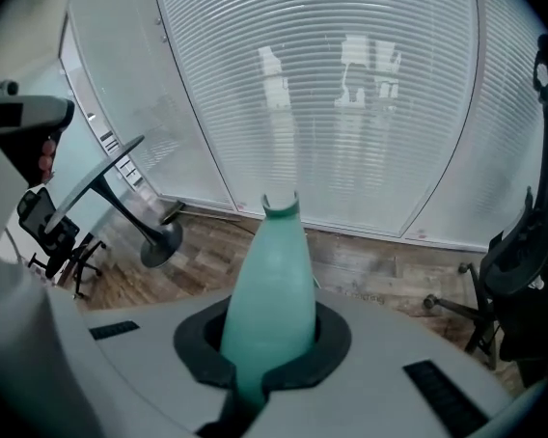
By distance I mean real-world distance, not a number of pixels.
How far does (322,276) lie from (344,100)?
78.6cm

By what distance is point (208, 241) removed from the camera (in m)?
0.986

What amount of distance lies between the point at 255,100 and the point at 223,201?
0.783 meters

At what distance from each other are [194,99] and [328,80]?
588mm

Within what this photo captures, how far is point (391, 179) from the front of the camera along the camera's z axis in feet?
1.756

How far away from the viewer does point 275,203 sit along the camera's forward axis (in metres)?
0.915

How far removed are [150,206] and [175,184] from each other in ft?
2.032

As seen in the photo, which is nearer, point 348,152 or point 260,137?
point 348,152

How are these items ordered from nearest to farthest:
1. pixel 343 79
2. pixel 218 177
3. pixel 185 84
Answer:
pixel 343 79
pixel 185 84
pixel 218 177

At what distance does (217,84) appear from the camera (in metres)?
0.433

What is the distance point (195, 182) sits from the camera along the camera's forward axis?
3.352 feet

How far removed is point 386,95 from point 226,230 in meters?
1.126

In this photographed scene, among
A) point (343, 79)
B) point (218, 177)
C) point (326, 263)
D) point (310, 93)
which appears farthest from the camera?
point (218, 177)

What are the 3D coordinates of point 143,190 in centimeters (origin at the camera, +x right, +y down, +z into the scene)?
(-192.0, -38.8, 167.7)

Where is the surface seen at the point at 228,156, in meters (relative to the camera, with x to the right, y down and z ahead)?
(-0.253, -0.342, 0.740)

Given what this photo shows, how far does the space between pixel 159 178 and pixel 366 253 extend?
178.8 cm

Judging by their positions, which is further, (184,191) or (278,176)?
(184,191)

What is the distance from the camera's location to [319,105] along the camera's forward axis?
1.379ft

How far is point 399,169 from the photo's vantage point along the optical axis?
485mm

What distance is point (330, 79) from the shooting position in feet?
1.112

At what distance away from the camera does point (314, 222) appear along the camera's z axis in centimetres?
90.5

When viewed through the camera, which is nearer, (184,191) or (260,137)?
(260,137)

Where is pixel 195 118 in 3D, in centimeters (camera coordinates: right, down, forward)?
(-39.6, -50.3, 58.0)
